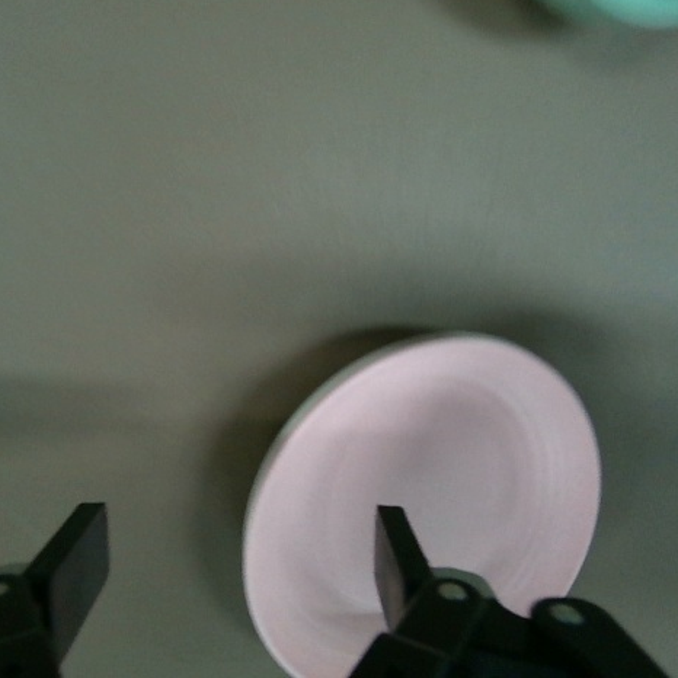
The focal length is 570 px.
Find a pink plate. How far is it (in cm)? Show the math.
Location: (456, 429)
Endpoints: (245, 553), (592, 434)
Apparent size = √((592 - 245)² + (553 - 434)²) = 367 px
Physical size ≈ 17.6 cm
Distance from the camera = focal length · physical size / apparent size = 570 · 17.6 / 367 = 27.3 cm
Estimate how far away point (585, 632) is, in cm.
9.6
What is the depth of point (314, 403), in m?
0.240
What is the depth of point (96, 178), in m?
0.226
